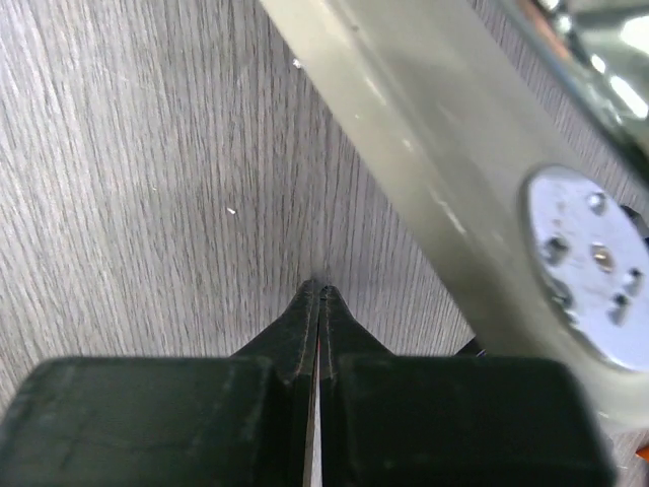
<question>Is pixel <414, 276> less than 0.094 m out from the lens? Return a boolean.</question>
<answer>false</answer>
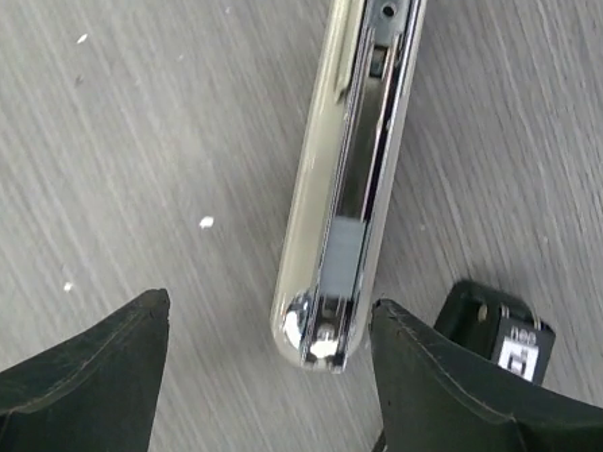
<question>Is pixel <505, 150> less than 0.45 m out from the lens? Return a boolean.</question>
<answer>true</answer>
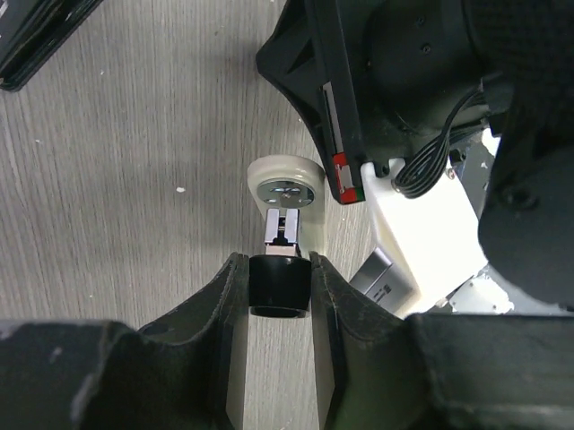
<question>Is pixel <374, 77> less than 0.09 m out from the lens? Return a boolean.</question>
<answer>false</answer>
